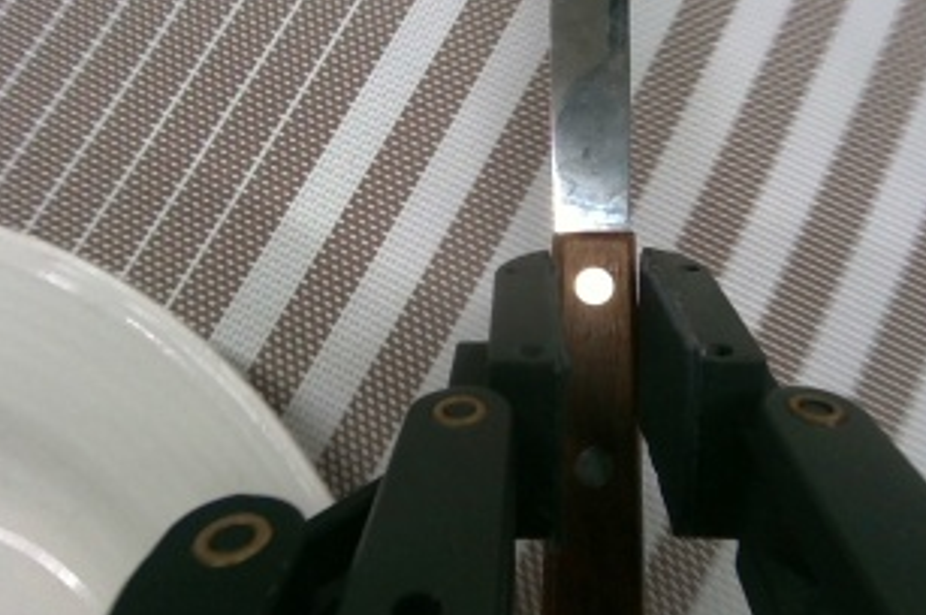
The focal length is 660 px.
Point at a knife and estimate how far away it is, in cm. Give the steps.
Position in the image: (595, 547)
Opposite edges: (556, 268), (634, 268)
Size in the image = 634 - 556 = 78 px
Real size: about 1.1 cm
Depth = focal length * real size / size in the image = 660 * 1.1 / 78 = 9.3 cm
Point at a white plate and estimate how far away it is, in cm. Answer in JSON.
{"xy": [82, 423], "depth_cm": 10.7}
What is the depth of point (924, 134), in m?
0.15
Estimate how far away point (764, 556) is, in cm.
6.9
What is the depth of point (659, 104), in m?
0.15
